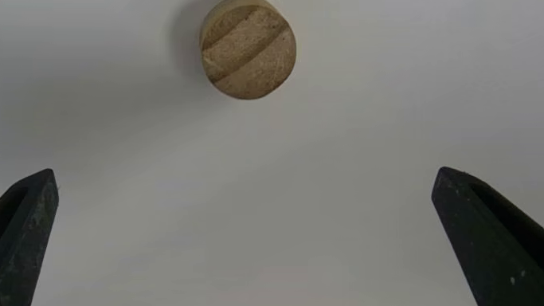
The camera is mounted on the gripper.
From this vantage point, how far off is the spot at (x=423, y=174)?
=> 23.4 cm.
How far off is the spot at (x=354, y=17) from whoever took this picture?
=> 19.9 cm.
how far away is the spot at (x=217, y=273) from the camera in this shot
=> 23.9 cm.
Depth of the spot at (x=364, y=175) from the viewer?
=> 22.9 cm.
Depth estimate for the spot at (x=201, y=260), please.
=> 23.4 cm.
